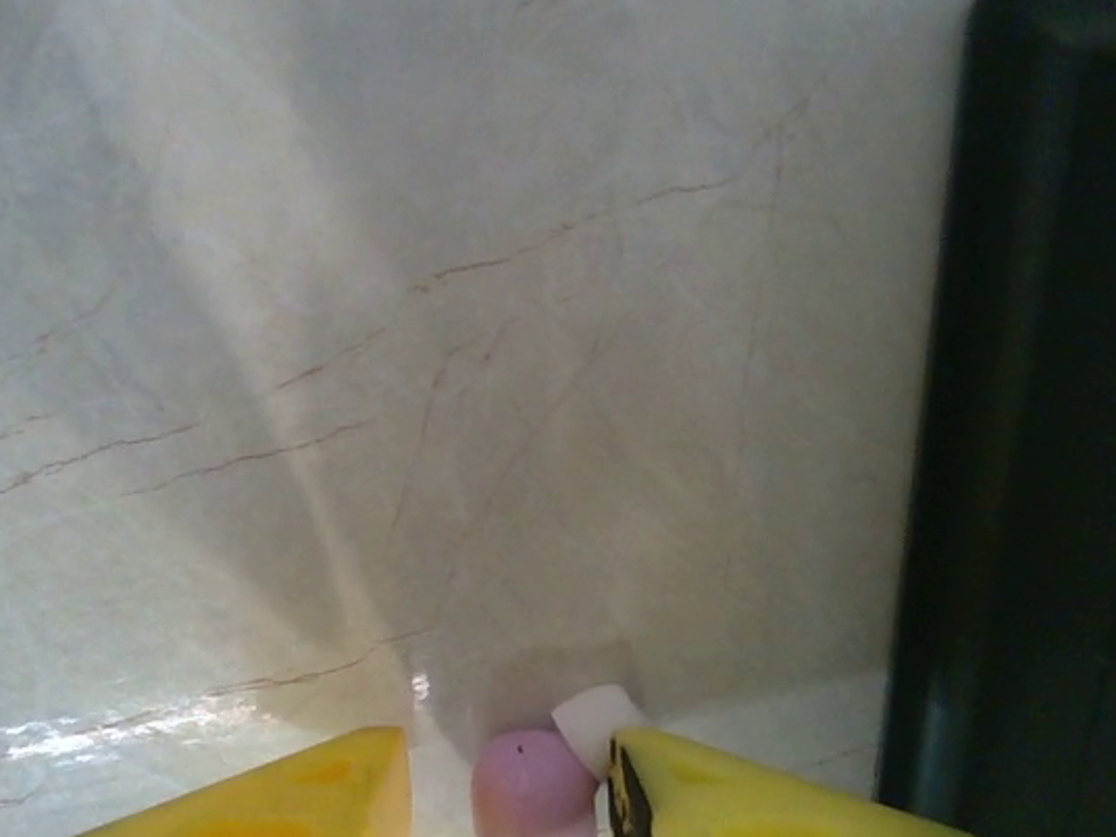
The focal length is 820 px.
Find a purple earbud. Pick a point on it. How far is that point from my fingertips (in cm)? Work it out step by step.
Where the fingertips would meet: pixel (509, 771), depth: about 9.3 cm
Purple earbud: pixel (536, 817), depth: about 9.1 cm
Ahead = object depth - fingertip depth = 9.1 - 9.3 = -0.2 cm
Right of the fingertips: about 0.3 cm
Down from the fingertips: about 0.4 cm
Straight-line distance = sqrt(ahead^2 + right^2 + down^2) = sqrt((-0.2)^2 + 0.3^2 + 0.4^2) = 0.5 cm
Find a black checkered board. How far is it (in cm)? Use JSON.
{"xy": [1058, 438], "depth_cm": 7.3}
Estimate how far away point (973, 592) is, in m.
0.084
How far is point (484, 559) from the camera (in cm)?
8.9
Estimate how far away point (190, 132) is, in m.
0.071
